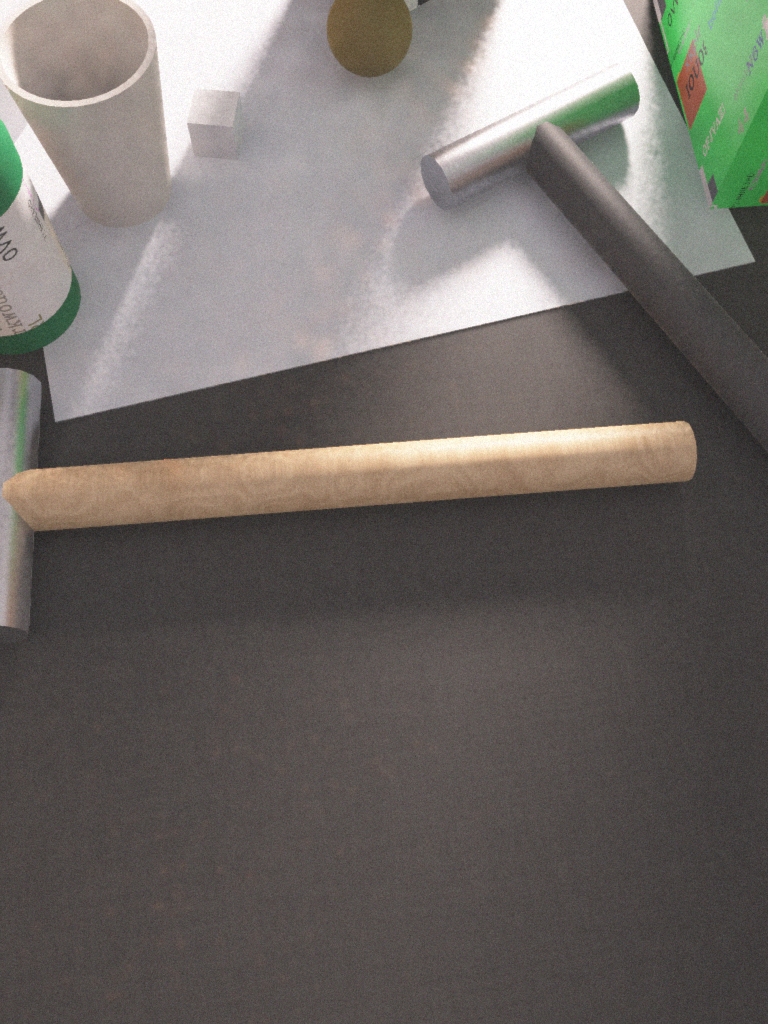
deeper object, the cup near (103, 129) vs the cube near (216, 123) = cube
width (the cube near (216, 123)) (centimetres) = 2.9
